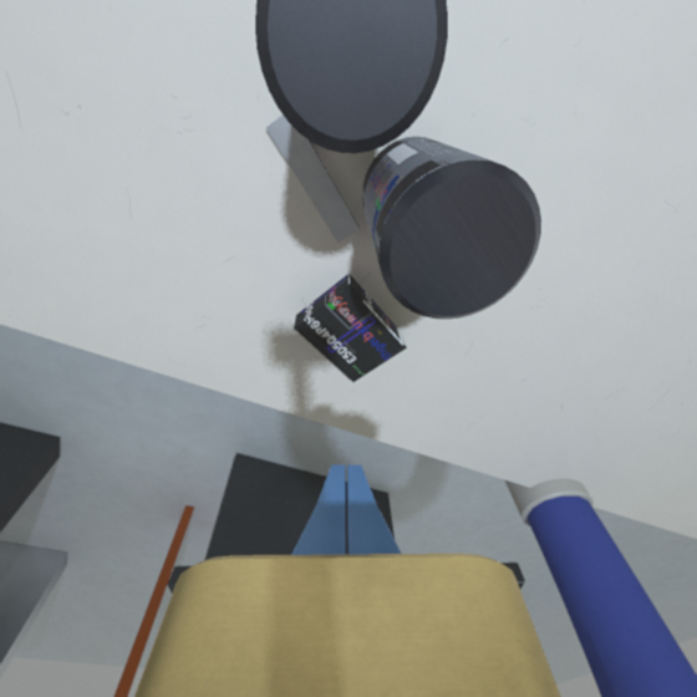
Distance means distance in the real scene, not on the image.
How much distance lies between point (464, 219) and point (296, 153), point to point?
14cm.

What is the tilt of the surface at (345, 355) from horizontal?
0 deg.

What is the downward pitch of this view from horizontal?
55 deg.

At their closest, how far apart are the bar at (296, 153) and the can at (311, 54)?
1cm.

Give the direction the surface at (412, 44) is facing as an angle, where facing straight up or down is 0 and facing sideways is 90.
0 deg.

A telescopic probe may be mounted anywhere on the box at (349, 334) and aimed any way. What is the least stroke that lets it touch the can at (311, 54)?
9cm.

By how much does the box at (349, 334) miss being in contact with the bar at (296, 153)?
3cm.

